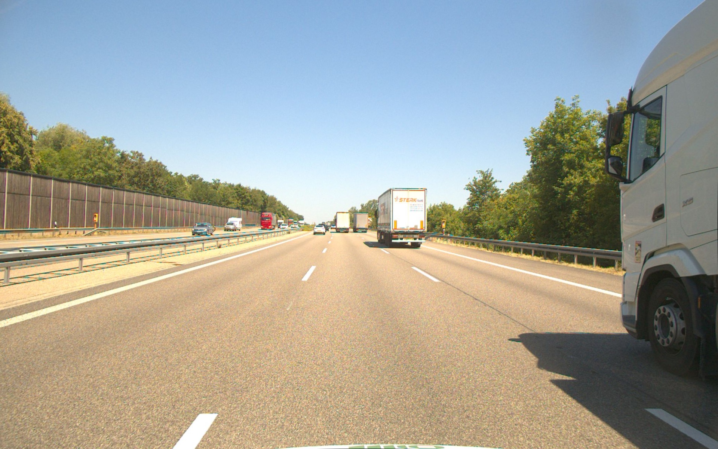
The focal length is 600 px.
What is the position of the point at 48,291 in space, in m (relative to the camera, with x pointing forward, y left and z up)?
(12.94, 6.79, -1.44)

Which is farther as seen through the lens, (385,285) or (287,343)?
(385,285)

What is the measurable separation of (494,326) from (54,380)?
602cm

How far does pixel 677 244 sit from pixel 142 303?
9.10 metres

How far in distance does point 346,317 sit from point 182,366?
3.94 m

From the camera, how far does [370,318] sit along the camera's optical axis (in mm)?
9927

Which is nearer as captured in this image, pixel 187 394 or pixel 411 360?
pixel 187 394

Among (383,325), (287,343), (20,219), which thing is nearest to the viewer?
(287,343)

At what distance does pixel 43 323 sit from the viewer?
355 inches

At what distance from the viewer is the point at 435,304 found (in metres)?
11.7

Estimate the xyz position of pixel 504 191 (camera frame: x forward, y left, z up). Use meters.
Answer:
(63.10, -14.61, 2.95)

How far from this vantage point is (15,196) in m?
51.4

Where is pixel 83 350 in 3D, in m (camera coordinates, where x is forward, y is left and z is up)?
(7.30, 3.40, -1.49)

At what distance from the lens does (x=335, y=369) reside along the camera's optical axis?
6.37 meters

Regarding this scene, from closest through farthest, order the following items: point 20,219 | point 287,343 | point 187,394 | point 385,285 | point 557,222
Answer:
point 187,394 < point 287,343 < point 385,285 < point 557,222 < point 20,219

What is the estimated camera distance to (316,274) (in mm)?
18542

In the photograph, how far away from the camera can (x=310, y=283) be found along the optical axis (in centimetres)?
1558

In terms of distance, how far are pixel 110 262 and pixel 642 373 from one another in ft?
65.4

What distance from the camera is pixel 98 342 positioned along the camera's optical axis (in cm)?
768

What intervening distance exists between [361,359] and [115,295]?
7.67 m

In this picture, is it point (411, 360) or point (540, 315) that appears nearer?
point (411, 360)

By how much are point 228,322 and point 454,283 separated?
27.1ft

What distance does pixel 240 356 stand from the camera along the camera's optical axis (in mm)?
6944
